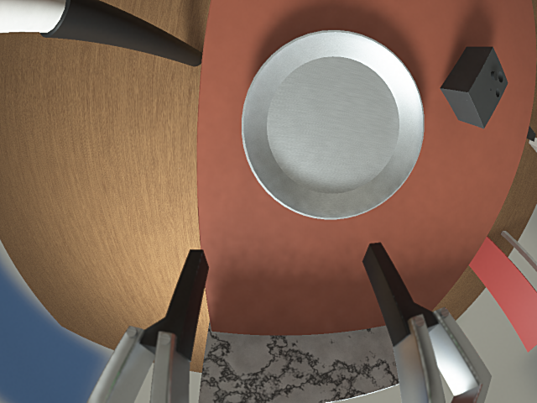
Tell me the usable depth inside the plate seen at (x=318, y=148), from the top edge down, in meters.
0.024
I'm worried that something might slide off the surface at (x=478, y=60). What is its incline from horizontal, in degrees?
90
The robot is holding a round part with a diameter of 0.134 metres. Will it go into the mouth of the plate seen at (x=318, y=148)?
yes
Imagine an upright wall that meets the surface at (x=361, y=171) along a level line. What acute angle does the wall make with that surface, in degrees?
90
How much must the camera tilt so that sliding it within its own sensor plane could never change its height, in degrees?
29
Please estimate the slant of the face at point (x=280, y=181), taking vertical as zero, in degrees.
53
